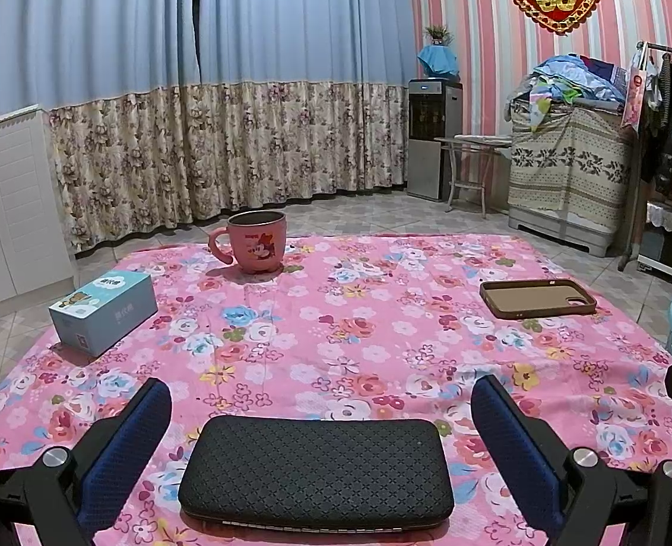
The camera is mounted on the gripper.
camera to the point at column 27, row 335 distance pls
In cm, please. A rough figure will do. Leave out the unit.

109

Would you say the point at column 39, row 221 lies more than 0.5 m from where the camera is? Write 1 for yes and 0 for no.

1

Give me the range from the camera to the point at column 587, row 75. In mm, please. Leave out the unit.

1549

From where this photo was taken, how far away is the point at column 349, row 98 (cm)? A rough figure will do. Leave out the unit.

269

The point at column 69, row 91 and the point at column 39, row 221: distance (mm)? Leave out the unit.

879

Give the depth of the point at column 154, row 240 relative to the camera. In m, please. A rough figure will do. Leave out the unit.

2.12

